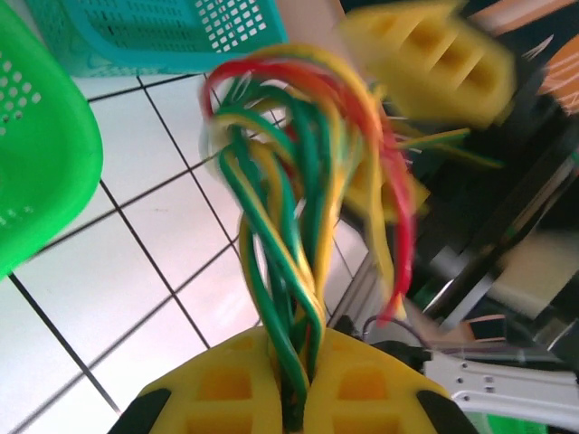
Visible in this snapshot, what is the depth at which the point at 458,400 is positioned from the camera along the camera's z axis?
6.0cm

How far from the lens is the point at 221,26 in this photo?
0.448m

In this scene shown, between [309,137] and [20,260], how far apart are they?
0.194 metres

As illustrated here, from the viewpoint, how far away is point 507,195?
0.131 meters

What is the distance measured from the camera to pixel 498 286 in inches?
6.00

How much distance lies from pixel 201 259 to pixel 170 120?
0.524ft

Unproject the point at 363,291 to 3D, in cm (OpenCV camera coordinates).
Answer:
(13.7, 13.2, 65.1)

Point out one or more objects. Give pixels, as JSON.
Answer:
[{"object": "cables", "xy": [298, 181]}]

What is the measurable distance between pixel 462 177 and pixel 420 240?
1.43 inches

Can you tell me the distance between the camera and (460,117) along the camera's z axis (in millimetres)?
139

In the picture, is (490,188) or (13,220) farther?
(13,220)

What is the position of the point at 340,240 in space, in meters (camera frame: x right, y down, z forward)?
(0.093, 0.037, 0.633)

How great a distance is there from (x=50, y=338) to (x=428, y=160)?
29.6 centimetres

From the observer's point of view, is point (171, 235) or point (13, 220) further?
point (171, 235)

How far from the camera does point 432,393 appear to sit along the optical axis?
63mm

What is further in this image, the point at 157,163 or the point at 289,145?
the point at 157,163

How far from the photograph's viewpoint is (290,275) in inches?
2.68

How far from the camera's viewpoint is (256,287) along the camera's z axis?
71 mm
